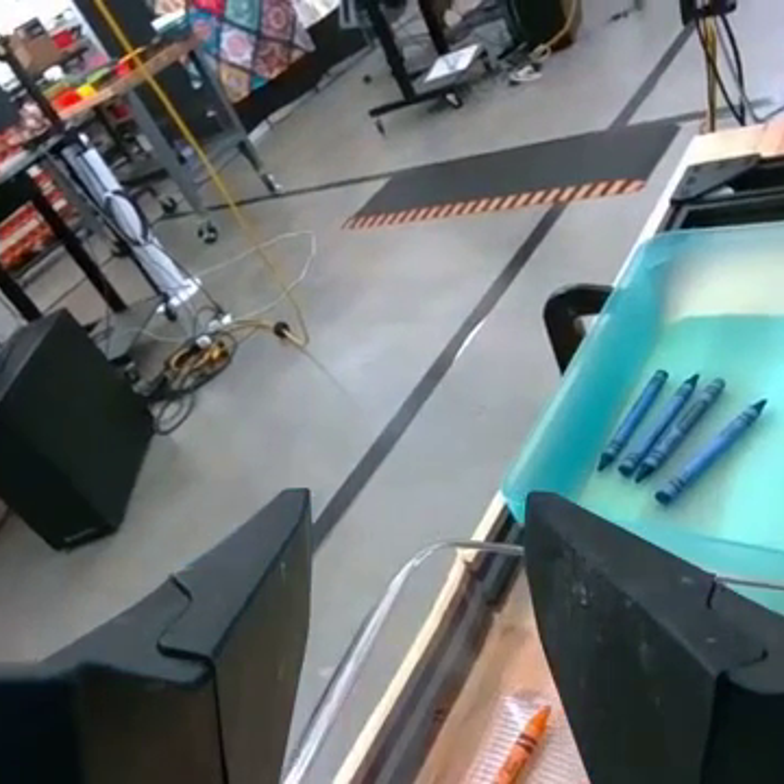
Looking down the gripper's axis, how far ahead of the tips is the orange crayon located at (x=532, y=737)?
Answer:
The remaining forward travel before the fingers are even with the orange crayon located at (x=532, y=737) is 16.0 centimetres.
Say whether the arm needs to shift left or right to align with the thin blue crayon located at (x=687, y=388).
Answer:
For alignment with the thin blue crayon located at (x=687, y=388), the direction of travel is right.
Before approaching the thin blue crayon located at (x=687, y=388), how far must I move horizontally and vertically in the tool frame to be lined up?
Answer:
The sideways and vertical offset from the gripper's axis to the thin blue crayon located at (x=687, y=388) is 19.9 centimetres right and 9.2 centimetres down.
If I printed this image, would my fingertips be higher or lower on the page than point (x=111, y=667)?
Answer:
In the image, the fingertips appear higher than point (x=111, y=667).
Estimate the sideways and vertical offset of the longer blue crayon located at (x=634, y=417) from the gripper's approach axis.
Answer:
The sideways and vertical offset from the gripper's axis to the longer blue crayon located at (x=634, y=417) is 16.7 centimetres right and 11.0 centimetres down.
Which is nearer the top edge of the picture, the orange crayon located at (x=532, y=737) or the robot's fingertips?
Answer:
The robot's fingertips are nearer the top of the picture than the orange crayon located at (x=532, y=737).
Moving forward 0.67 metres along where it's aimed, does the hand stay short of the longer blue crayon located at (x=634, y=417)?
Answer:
No.
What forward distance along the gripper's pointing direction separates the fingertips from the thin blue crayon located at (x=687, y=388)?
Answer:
For the fingertips to be even with the thin blue crayon located at (x=687, y=388), the arm must advance 32.8 centimetres.
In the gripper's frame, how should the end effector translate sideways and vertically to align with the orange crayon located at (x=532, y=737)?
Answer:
To center the orange crayon located at (x=532, y=737) on the tool axis, the gripper moves 7.2 centimetres right and 20.7 centimetres down.
